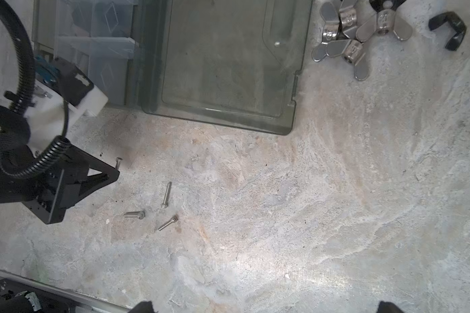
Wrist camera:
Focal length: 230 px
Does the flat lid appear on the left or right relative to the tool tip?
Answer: left
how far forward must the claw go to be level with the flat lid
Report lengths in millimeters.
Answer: around 292 mm
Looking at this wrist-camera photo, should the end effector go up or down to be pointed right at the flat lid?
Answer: up
